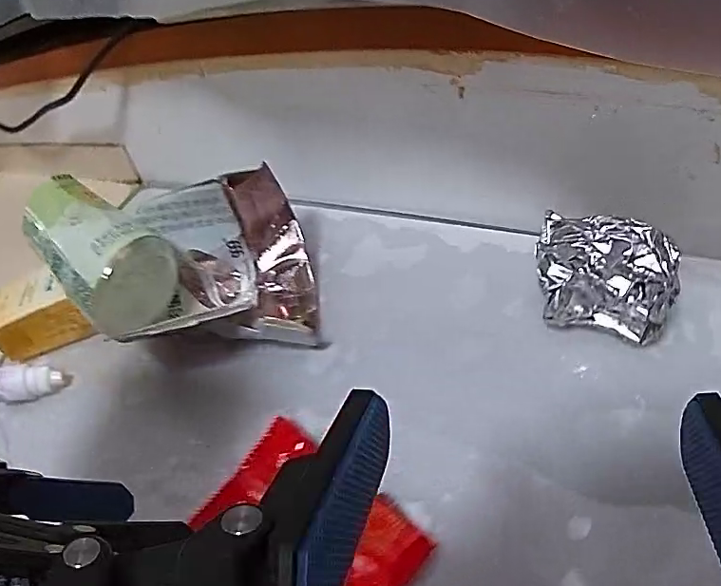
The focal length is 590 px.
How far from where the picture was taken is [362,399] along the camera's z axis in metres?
0.117

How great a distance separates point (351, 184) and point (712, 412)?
0.311 meters

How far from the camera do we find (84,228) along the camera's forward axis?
31.7 cm

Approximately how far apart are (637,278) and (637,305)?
0.016 m

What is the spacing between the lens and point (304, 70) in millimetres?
326

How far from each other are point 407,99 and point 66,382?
29.2cm

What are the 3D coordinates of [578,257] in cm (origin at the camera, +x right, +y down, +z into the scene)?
(10.2, -1.6, 26.2)

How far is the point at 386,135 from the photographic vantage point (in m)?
0.334

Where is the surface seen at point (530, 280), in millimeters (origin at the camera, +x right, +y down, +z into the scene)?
(95, -7, 317)

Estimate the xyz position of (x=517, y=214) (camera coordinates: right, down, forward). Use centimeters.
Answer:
(9.1, -4.6, 33.2)

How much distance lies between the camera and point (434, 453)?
26.8 cm

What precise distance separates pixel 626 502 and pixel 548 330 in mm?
103

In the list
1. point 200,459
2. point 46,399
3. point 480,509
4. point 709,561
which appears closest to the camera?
point 709,561

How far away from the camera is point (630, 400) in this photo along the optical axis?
0.830ft

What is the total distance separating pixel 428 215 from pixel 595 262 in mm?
134

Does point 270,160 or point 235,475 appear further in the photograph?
point 270,160

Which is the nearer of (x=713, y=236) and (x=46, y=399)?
(x=713, y=236)

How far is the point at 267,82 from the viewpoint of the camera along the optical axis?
34.7cm

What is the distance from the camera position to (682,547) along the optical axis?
201mm

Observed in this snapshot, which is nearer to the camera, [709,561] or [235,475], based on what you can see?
[709,561]

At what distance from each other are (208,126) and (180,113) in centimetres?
2.8

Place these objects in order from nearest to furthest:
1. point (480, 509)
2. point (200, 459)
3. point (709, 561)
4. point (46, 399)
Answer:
point (709, 561), point (480, 509), point (200, 459), point (46, 399)

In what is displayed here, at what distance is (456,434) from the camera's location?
0.886 ft
